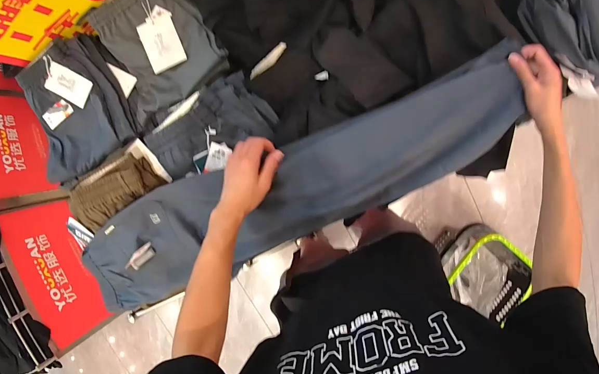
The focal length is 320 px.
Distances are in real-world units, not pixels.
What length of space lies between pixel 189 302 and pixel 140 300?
30.6cm

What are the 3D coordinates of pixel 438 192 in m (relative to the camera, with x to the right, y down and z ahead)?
(0.595, 0.014, 1.286)

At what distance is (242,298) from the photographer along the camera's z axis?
4.909 feet

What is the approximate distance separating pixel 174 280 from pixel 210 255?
0.230 meters

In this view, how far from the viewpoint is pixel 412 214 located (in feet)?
4.448

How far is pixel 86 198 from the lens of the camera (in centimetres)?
53.1

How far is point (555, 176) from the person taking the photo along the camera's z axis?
1.099 feet

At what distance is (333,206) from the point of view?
1.764ft

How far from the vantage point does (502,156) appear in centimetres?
48.0

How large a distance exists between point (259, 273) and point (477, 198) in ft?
3.573

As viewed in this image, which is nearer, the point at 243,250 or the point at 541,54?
the point at 541,54

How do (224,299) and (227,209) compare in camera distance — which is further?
(227,209)

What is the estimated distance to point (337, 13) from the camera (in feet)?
1.742

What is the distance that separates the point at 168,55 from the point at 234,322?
1.301m

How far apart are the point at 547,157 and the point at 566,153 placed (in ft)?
0.108

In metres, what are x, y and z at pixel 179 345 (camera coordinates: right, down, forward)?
(-0.159, 0.204, 0.361)

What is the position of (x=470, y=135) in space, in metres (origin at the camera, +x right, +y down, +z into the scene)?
(0.259, -0.083, 0.432)

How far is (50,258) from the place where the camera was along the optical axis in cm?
116.6

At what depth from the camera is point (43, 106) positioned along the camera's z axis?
0.583 metres

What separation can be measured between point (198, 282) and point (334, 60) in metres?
0.421

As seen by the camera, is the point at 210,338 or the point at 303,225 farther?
the point at 303,225
